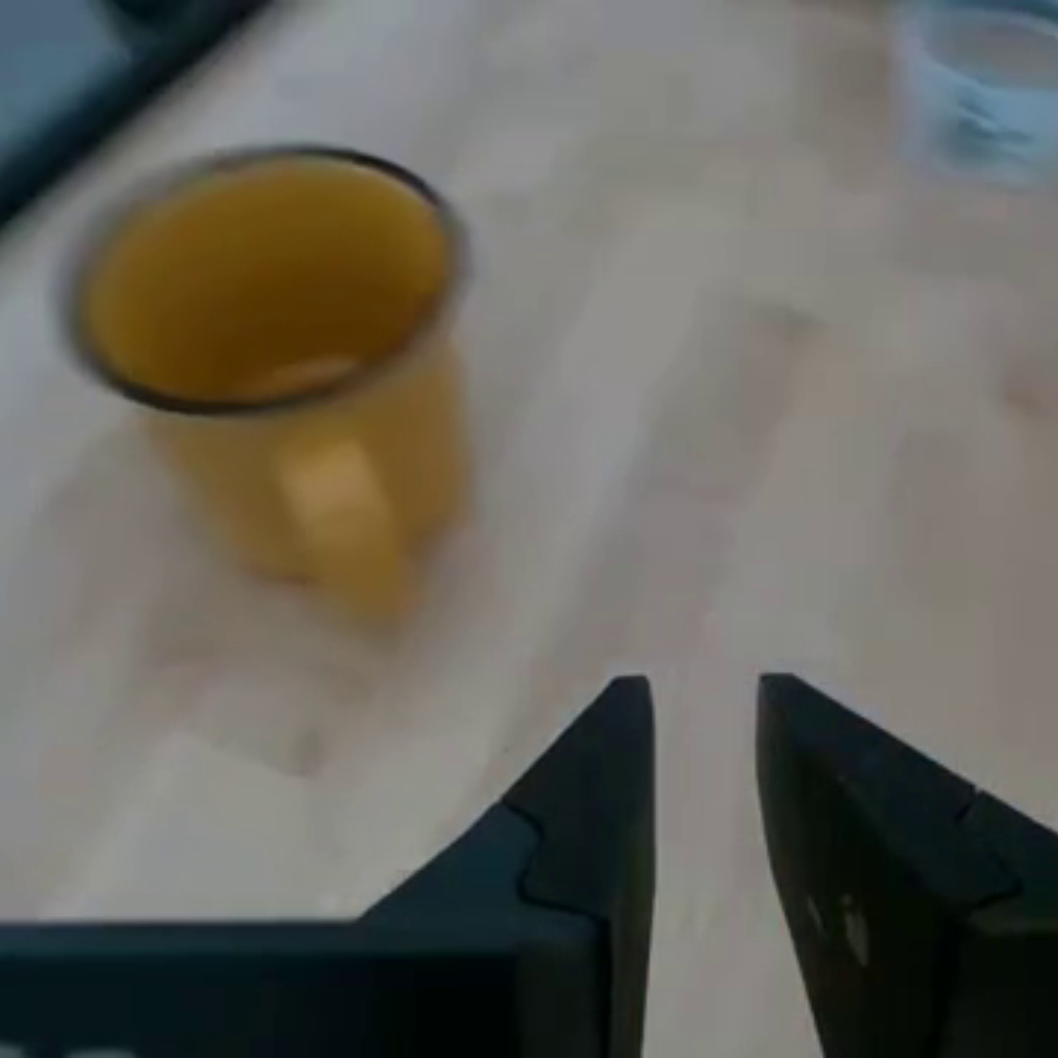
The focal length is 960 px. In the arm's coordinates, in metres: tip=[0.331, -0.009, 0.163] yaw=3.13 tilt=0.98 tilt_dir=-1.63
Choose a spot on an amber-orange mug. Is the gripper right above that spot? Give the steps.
Amber-orange mug: pixel (265, 324)
Where the gripper would land: (607, 999)
Offset right in the picture ≈ -0.123 m
Offset up in the picture ≈ 0.212 m
Picture right, in the arm's axes = (cos(yaw), sin(yaw)) = (cos(3.13), sin(3.13)) = (-1.000, 0.012)
Picture up, in the arm's axes = (-sin(yaw), cos(yaw)) = (-0.012, -1.000)
Move = offset right * picture right + offset up * picture up = -0.123 * (-1.000, 0.012) + 0.212 * (-0.012, -1.000) = (0.120, -0.213) m
New position = tip + move = (0.331, -0.009) + (0.120, -0.213) = (0.451, -0.222) m
Distance to move = sqrt(0.120^2 + (-0.213)^2) = 0.244 m
Lined up (within 0.02 m)? 0.244 >= 0.02, so no
